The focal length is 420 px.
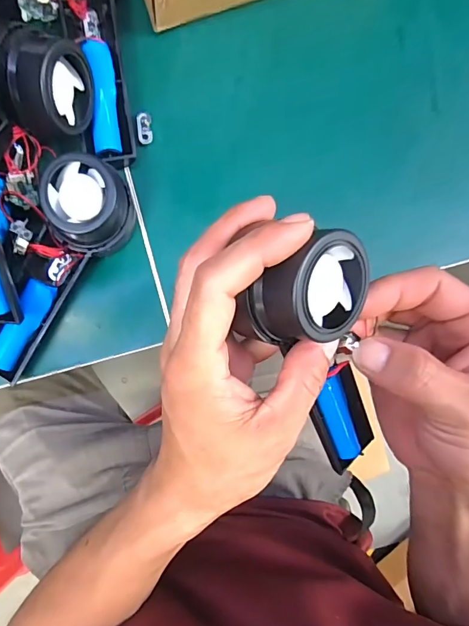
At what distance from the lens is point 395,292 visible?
221mm

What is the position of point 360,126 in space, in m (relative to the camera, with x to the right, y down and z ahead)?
(0.091, -0.132, 0.357)

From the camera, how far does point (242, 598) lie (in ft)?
0.87

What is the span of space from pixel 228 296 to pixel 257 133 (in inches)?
8.13

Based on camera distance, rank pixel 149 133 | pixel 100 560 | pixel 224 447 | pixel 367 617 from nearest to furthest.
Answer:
pixel 224 447 → pixel 100 560 → pixel 367 617 → pixel 149 133

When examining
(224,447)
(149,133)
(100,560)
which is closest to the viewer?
(224,447)

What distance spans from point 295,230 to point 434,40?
27.4cm

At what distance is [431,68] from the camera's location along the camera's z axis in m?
0.36

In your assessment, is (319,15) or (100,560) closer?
(100,560)

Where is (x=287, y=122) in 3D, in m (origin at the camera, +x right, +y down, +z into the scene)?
(0.036, -0.135, 0.349)

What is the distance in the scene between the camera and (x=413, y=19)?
1.211 ft

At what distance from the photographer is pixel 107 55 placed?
1.025ft

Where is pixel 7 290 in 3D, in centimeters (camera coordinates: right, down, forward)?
(-14.5, -1.3, 25.8)

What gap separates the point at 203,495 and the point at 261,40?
12.55 inches

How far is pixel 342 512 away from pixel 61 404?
0.35m

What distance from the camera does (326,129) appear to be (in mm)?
354

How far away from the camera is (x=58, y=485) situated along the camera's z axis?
16.21 inches

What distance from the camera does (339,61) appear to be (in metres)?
0.36

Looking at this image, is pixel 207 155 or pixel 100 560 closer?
pixel 100 560

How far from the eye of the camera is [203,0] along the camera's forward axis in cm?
31.9

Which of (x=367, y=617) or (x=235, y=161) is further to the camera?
(x=235, y=161)

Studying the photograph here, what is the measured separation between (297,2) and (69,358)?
30.7cm

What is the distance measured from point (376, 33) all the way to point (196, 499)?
1.169 feet
